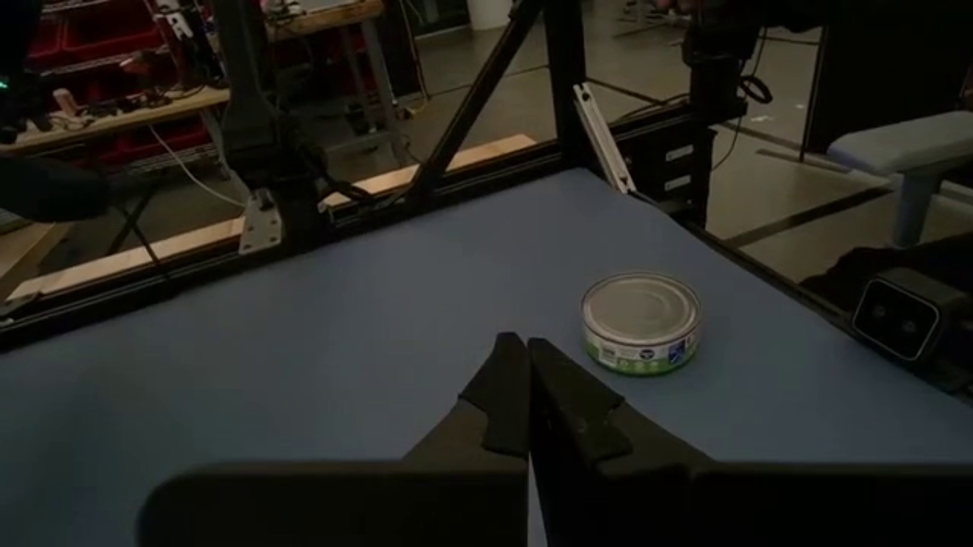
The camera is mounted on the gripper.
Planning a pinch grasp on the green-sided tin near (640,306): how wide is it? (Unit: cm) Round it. 8cm.
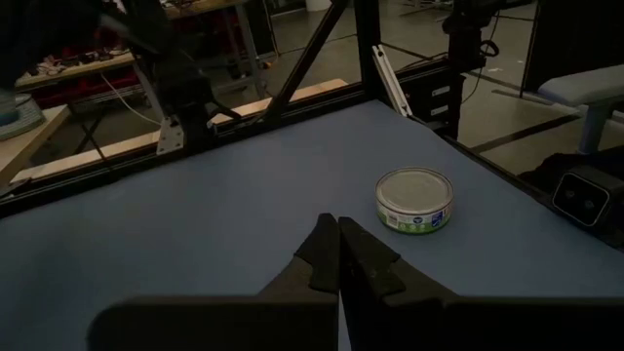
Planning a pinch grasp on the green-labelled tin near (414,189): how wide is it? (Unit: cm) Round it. 8cm.
